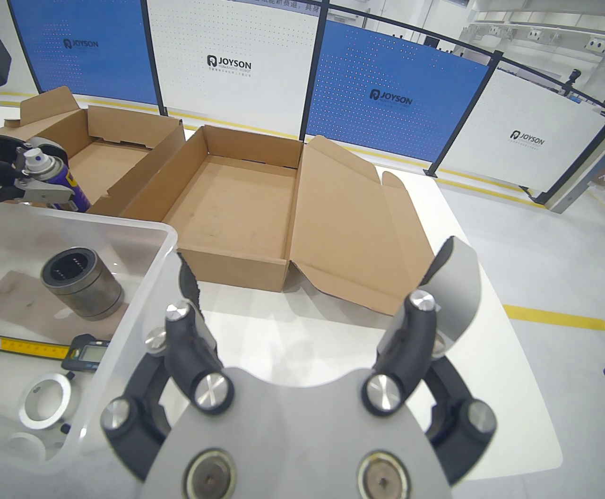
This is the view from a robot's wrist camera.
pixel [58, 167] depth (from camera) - 0.25 meters
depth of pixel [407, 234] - 0.43 meters
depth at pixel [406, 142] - 2.29 meters
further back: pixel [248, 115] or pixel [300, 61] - Pixel [248, 115]
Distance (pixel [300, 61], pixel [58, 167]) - 2.22 meters
